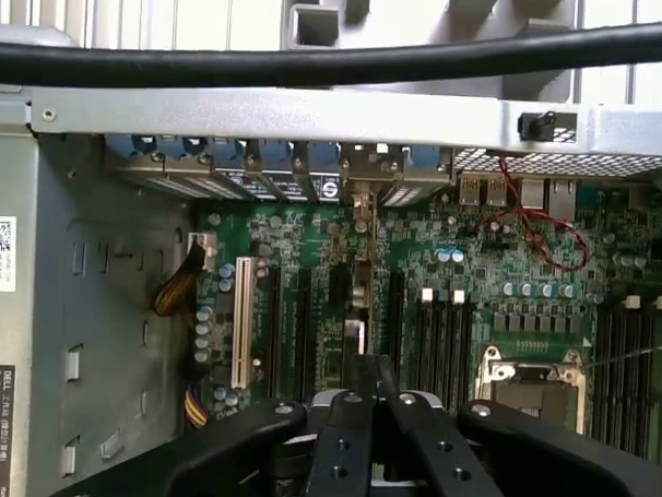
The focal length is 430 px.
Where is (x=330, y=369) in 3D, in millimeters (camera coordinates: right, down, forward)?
(0, 83, 293)

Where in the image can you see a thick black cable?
[339, 59]

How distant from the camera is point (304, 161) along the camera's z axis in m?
0.184

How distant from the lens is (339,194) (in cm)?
25.0

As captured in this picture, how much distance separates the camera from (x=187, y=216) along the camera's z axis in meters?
0.294

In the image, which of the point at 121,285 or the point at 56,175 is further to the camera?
the point at 121,285

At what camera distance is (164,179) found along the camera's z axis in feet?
0.675

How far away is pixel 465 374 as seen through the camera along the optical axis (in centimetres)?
28.8

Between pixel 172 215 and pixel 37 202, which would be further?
pixel 172 215

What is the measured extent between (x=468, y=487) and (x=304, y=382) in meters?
0.228

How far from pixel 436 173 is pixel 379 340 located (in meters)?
0.145

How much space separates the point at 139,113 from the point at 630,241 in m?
0.311

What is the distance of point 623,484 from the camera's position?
0.074 m

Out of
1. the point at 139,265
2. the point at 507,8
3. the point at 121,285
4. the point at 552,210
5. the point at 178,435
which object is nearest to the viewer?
the point at 121,285

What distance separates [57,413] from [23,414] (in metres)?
0.017

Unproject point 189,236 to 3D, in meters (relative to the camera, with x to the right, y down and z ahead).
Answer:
(-0.089, -0.007, 0.272)

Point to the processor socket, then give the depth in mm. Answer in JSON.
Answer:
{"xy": [534, 387], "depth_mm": 288}

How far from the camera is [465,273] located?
0.958 feet

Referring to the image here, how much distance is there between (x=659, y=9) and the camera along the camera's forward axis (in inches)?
12.45
